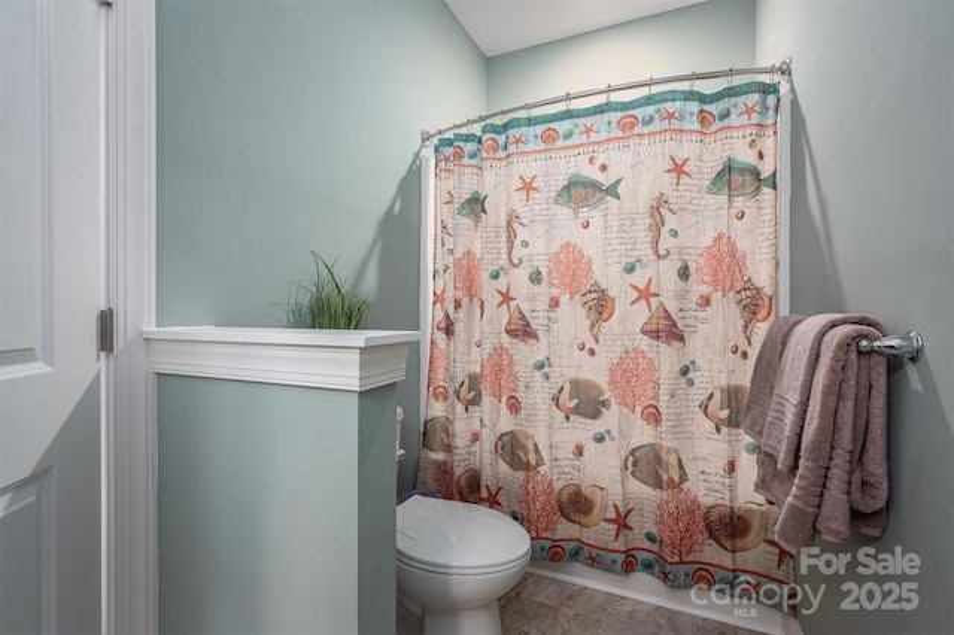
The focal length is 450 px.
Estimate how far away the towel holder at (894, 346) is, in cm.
80.3
